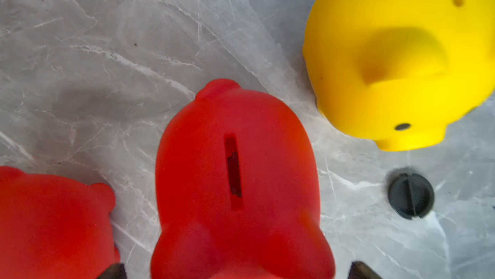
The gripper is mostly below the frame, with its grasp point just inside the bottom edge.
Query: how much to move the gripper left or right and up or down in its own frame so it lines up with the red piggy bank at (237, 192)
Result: 0.1 centimetres left, 2.2 centimetres up
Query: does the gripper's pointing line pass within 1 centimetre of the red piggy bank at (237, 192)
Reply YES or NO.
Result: NO
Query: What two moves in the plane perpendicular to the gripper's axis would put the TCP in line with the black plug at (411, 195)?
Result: 14.4 centimetres right, 3.5 centimetres down
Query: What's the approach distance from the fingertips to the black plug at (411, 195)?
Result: 9.2 centimetres
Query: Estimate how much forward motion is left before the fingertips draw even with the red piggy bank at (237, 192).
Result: 2.2 centimetres
